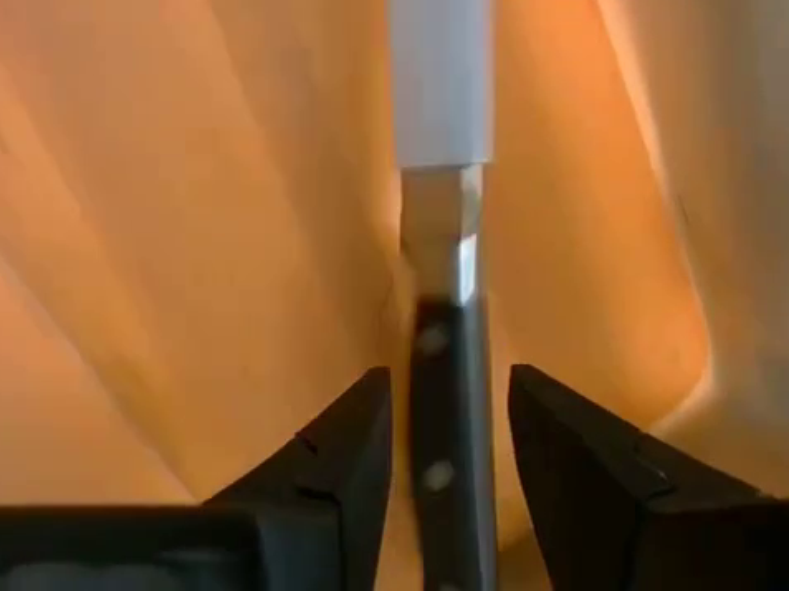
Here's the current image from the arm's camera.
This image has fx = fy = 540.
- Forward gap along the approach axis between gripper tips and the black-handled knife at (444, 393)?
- 0.007 m or so.
